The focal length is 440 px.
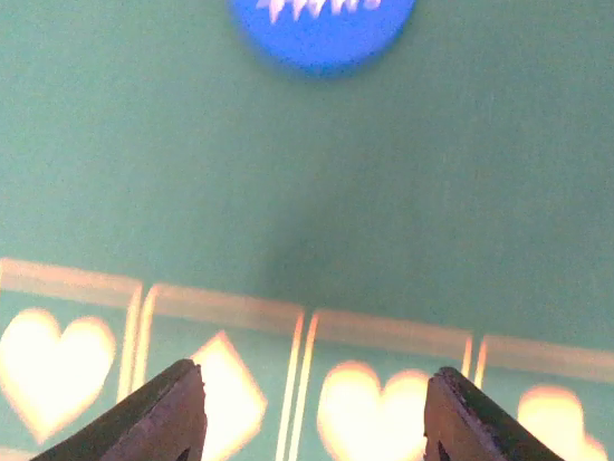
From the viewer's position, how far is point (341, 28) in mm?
107

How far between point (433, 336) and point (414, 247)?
0.02 m

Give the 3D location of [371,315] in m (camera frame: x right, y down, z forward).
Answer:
(0.017, 0.022, 0.113)

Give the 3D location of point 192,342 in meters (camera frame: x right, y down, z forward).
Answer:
(-0.031, 0.030, 0.117)

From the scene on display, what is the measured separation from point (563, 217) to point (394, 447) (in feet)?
0.24

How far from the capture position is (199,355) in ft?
0.38

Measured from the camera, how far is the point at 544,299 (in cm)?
11.0

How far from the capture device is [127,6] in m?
0.12

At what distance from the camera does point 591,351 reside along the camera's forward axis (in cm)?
10.9

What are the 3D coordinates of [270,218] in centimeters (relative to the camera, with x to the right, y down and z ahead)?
(-0.9, -0.3, 11.4)

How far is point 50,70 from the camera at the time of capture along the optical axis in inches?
4.63

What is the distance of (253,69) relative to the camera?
0.11 m

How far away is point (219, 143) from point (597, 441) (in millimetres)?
125

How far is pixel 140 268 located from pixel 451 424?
0.09 m

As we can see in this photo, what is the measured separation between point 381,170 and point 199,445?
0.08 m

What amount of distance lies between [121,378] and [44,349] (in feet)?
0.08

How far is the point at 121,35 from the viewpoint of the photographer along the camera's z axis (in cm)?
11.6

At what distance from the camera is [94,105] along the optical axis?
0.12 metres
